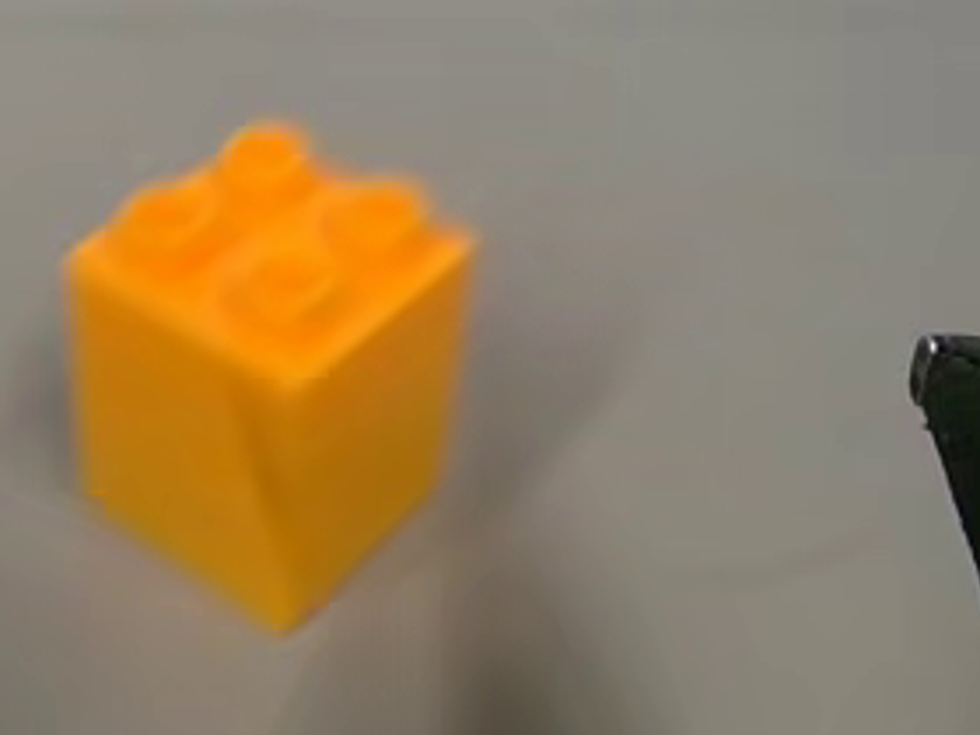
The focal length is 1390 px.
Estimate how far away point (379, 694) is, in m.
0.15
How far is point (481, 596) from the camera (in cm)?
16.3
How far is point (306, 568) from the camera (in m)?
0.15
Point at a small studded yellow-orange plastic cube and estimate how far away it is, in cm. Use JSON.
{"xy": [271, 306], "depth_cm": 14.4}
